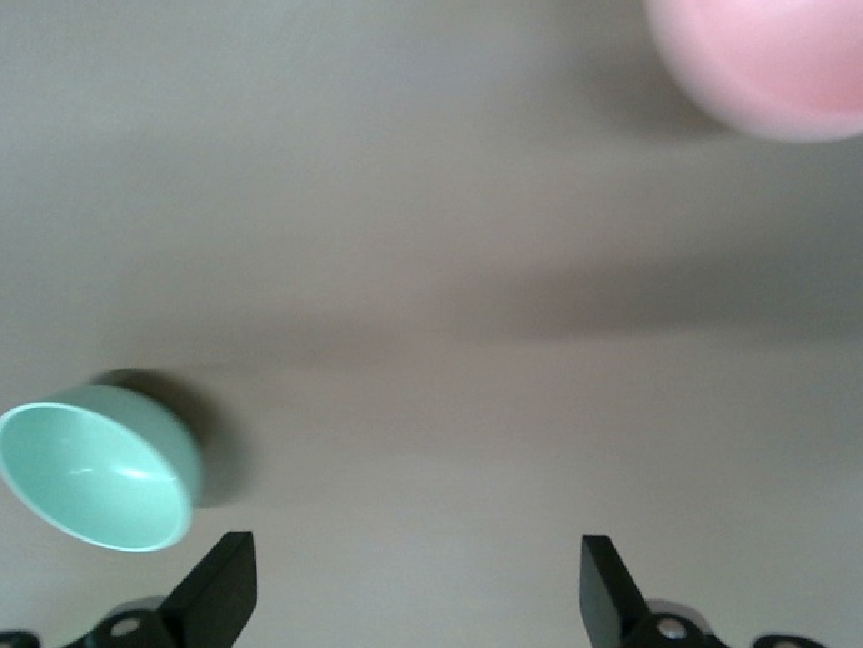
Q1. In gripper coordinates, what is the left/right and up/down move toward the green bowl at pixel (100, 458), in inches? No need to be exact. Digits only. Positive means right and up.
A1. -10, -2

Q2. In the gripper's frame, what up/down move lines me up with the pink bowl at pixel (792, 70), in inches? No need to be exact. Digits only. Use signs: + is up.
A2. 6

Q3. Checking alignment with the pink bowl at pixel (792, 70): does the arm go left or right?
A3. right

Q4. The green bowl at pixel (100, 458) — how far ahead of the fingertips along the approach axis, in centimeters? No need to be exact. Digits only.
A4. 24

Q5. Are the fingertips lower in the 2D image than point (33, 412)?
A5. yes

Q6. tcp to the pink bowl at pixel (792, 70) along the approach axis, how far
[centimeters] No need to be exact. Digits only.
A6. 7

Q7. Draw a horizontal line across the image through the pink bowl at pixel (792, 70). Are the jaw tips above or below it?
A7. below

